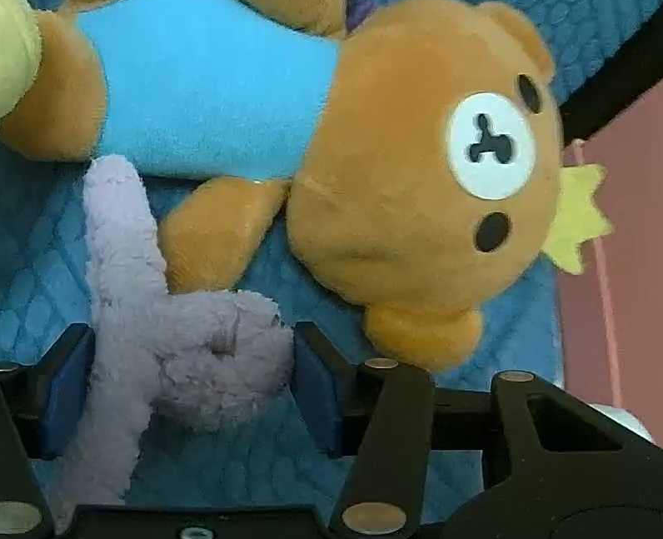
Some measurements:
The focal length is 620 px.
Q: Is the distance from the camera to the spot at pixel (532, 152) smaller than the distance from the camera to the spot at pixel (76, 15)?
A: No.
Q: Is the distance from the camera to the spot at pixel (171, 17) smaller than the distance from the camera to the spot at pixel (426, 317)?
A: Yes.
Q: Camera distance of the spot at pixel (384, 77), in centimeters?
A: 19.3 centimeters.
